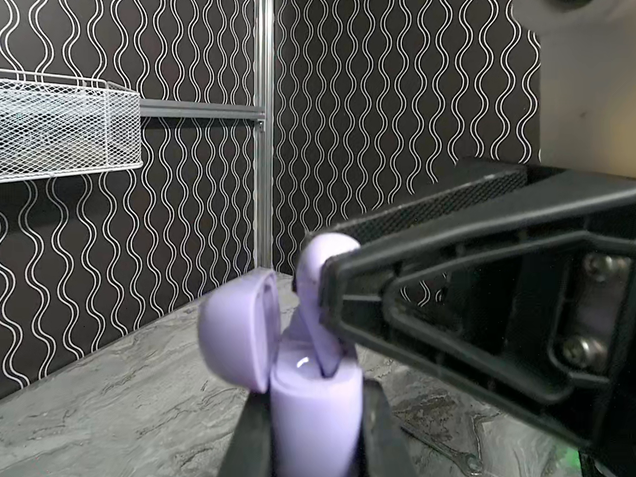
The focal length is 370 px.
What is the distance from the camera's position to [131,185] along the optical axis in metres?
0.707

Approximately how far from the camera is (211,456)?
0.479 metres

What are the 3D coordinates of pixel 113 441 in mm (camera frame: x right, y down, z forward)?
(-256, 234, 494)

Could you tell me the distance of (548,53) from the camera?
11.5cm

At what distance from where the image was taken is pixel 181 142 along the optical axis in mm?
787

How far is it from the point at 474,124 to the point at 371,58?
0.878 ft

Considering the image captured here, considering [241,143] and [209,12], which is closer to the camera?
[209,12]

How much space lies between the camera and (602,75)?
10.3 centimetres

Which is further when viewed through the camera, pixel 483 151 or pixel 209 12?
pixel 209 12

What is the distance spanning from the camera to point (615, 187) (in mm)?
86

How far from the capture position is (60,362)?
0.650 metres

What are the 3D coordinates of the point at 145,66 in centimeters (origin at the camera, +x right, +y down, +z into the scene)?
(-33.2, -31.2, 68.1)

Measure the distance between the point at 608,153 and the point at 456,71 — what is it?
686 millimetres

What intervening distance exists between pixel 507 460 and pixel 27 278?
2.363 ft

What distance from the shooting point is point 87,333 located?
681mm

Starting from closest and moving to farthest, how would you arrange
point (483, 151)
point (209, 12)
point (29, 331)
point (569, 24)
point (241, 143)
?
point (569, 24)
point (29, 331)
point (483, 151)
point (209, 12)
point (241, 143)

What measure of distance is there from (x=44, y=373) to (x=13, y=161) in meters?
0.370

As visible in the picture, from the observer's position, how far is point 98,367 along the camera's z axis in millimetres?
621

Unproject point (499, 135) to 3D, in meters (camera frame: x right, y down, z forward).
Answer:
(0.353, -0.190, 0.693)

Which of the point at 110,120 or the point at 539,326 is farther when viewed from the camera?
the point at 110,120

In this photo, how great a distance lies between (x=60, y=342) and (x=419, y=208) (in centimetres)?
73.0

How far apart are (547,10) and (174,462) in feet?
1.765

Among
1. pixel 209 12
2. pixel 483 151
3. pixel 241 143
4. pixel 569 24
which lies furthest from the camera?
pixel 241 143
